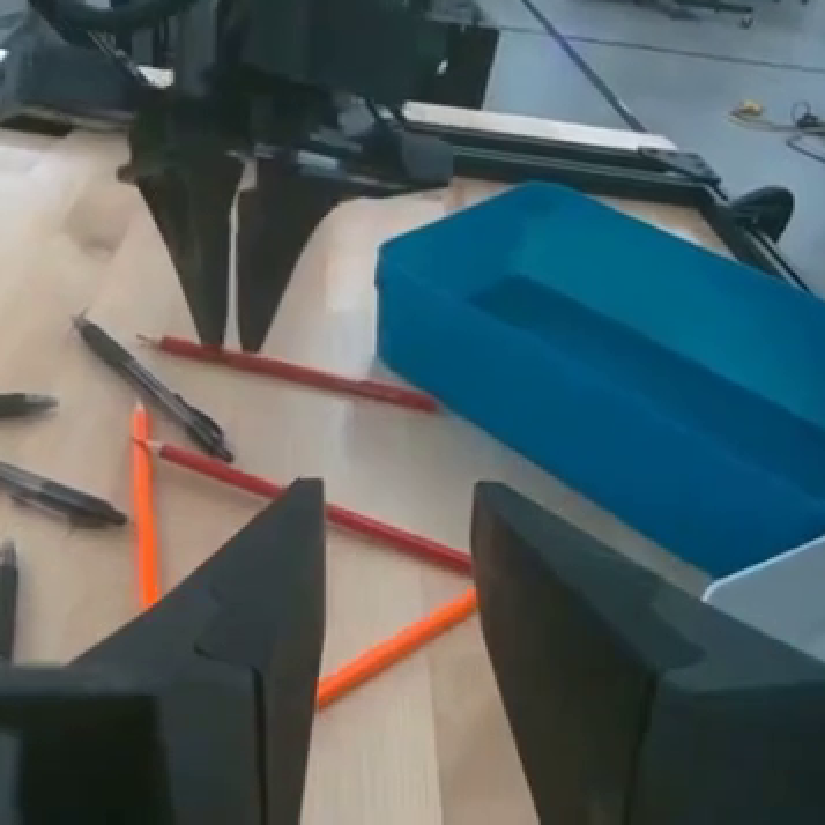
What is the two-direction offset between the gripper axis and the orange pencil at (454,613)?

Right: 0.046 meters, down: 0.134 meters.

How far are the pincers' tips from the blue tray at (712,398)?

Roughly 0.416 meters.

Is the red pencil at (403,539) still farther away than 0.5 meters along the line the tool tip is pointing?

No.

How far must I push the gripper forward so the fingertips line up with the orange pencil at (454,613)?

Roughly 0.165 meters.

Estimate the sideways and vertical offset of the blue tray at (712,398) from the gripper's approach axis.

Right: 0.230 meters, down: 0.100 meters.

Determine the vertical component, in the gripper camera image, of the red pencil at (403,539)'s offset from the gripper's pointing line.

Down: 0.119 meters.

